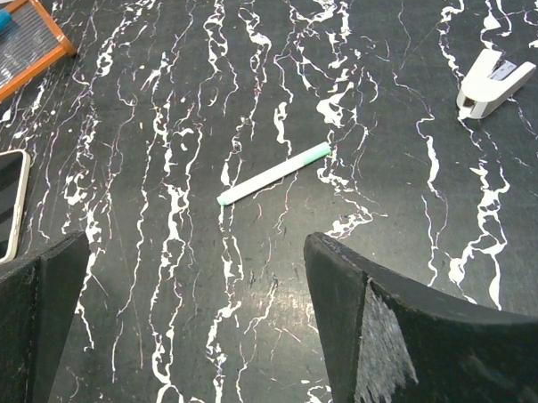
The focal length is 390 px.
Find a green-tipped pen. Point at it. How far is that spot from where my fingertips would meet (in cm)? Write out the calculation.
Where the fingertips would meet: pixel (194, 240), depth ≈ 14.9 cm
Green-tipped pen: pixel (273, 175), depth ≈ 38.7 cm
Ahead = object depth - fingertip depth = 38.7 - 14.9 = 23.8 cm
Right of the fingertips ≈ 6.6 cm
Down from the fingertips ≈ -3.6 cm
Distance = sqrt(ahead^2 + right^2 + down^2) = sqrt(23.8^2 + 6.6^2 + (-3.6)^2) = 25.0 cm
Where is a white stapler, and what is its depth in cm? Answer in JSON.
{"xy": [494, 84], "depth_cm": 34.2}
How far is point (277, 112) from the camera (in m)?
0.424
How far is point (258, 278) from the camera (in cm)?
35.4
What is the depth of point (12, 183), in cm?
47.2
